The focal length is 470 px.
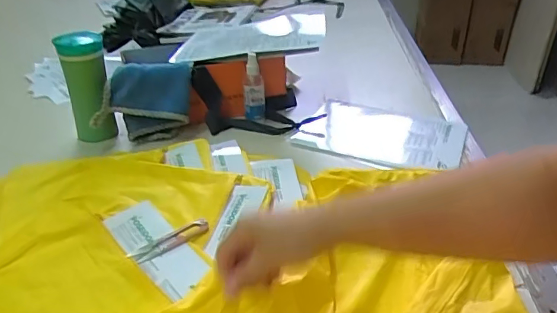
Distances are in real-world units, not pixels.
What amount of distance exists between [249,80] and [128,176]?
278 mm

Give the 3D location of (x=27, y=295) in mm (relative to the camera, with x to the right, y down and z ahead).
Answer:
(-280, 155, 529)

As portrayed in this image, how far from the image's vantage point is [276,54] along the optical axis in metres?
0.859

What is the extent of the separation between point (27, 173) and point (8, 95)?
64.0 cm

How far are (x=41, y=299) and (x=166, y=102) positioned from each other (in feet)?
1.268

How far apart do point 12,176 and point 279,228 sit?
50.3 cm

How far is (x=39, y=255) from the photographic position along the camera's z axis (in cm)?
57.2

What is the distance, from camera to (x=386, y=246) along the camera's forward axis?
0.433 meters

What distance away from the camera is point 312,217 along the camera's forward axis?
0.431m

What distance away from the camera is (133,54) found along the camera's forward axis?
87.8cm

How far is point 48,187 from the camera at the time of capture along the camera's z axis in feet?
2.262

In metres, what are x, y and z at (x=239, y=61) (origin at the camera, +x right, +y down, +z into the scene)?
(-0.070, -0.171, 0.849)

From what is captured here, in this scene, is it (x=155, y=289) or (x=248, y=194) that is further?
(x=248, y=194)

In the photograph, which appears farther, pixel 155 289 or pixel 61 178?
pixel 61 178

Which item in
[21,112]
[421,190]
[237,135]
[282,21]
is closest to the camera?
[421,190]

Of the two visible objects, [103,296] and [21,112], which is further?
[21,112]

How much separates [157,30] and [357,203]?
3.114ft

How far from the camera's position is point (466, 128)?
36.66 inches

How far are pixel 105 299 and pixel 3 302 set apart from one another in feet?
0.359

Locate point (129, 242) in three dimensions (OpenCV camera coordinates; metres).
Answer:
(-0.187, 0.107, 0.592)

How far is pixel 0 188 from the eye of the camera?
0.700 meters

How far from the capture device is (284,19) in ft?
3.653

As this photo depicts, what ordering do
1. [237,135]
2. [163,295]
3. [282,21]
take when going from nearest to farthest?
[163,295]
[237,135]
[282,21]
